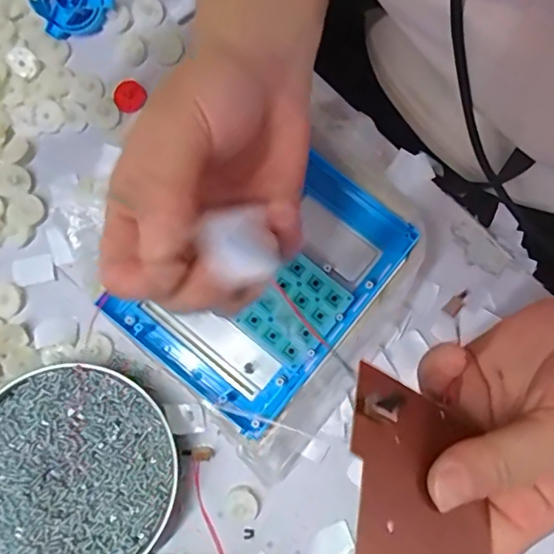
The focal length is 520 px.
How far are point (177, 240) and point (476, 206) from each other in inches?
11.77

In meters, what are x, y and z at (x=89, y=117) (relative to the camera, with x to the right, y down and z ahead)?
(-0.136, -0.116, 0.396)

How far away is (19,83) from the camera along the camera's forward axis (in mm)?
402

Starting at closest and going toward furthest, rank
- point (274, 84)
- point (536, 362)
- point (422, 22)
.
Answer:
1. point (536, 362)
2. point (274, 84)
3. point (422, 22)

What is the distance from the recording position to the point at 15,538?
333 millimetres

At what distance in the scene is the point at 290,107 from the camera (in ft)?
0.776

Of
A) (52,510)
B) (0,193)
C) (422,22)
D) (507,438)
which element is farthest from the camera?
(0,193)

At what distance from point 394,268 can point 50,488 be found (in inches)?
10.02

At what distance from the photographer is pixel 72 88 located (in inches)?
15.72

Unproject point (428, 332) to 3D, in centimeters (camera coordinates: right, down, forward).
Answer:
(10.5, 3.9, 34.7)

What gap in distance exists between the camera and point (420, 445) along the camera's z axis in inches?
7.38

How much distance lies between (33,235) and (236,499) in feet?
0.763

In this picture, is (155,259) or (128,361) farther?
(128,361)

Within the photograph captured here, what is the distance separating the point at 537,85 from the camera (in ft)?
0.806

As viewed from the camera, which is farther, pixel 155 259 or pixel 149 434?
pixel 149 434

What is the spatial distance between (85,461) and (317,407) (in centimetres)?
15.1

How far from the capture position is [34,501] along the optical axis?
33.5 cm

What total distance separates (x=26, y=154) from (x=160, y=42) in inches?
5.06

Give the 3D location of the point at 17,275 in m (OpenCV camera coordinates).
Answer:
(-0.182, -0.001, 0.387)

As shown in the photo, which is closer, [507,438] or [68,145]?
[507,438]

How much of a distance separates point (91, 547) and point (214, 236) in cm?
25.6

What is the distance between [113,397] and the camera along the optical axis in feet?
1.136

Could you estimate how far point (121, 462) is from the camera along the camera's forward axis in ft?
1.124
